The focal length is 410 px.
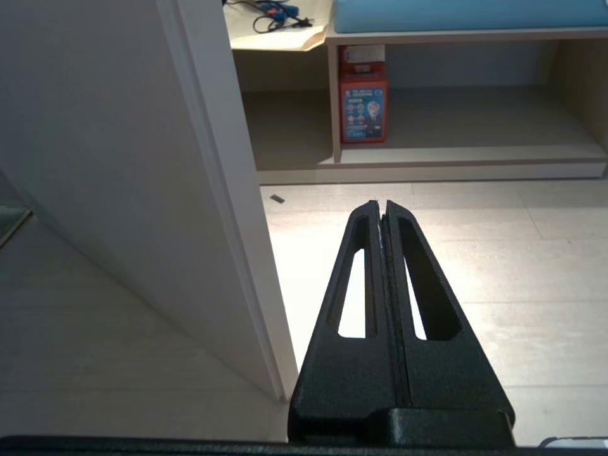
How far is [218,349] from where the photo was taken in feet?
2.655

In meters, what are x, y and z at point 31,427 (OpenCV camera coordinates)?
(-0.491, 0.361, 0.787)

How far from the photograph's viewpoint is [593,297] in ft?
2.793

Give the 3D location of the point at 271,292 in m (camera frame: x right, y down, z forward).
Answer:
(-0.044, 0.091, 0.586)

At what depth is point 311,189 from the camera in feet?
4.013

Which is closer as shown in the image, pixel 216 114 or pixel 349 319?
pixel 216 114

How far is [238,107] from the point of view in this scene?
40.8 centimetres

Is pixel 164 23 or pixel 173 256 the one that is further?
pixel 173 256

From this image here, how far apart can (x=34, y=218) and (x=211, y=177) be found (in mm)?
1020

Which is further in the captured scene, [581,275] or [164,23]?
[581,275]

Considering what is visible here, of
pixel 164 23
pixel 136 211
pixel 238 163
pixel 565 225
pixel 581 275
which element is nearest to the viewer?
pixel 164 23

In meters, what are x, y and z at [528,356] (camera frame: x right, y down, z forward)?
(0.446, 0.256, 0.770)

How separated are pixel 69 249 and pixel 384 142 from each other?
91.2cm

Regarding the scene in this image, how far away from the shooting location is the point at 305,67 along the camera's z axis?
1.483 m

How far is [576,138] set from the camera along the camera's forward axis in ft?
3.843

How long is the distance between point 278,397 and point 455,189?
2.507 feet

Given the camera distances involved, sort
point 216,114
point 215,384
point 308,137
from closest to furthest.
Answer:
point 216,114
point 215,384
point 308,137

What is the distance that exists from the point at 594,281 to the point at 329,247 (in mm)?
629

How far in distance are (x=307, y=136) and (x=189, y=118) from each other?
938 mm

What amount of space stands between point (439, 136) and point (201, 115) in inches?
39.68

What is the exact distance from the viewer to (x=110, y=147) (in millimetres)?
565

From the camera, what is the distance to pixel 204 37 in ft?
1.142

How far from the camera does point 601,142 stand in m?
1.130
